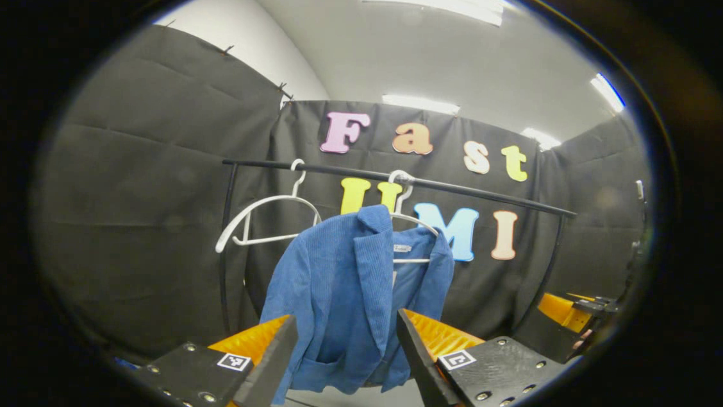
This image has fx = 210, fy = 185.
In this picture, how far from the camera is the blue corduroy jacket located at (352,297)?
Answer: 0.325 meters
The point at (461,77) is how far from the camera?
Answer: 1.906 meters
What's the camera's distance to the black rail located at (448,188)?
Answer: 0.407 meters
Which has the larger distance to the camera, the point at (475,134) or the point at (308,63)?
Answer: the point at (308,63)
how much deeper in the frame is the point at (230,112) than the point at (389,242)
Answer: 0.556 meters
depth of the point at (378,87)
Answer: 2.650 meters
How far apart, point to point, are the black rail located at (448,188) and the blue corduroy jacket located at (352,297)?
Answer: 0.310 meters
